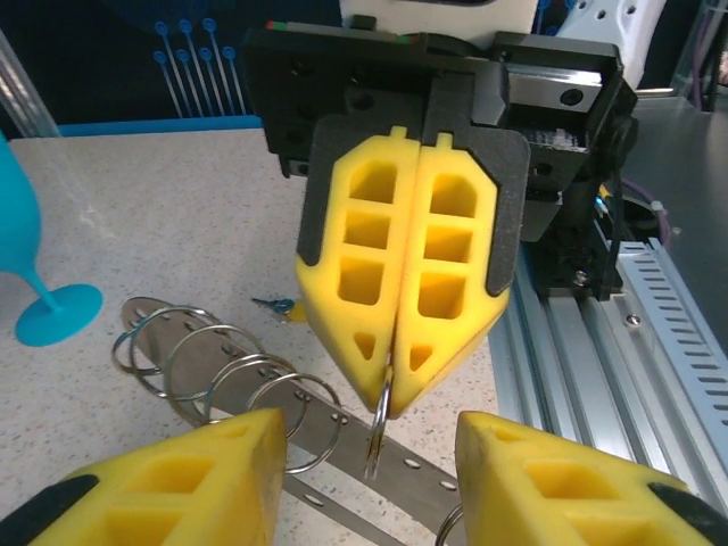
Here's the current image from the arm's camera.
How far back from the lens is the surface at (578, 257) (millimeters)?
385 mm.
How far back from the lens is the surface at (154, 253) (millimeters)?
461 mm.
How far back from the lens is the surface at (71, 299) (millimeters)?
412 mm.
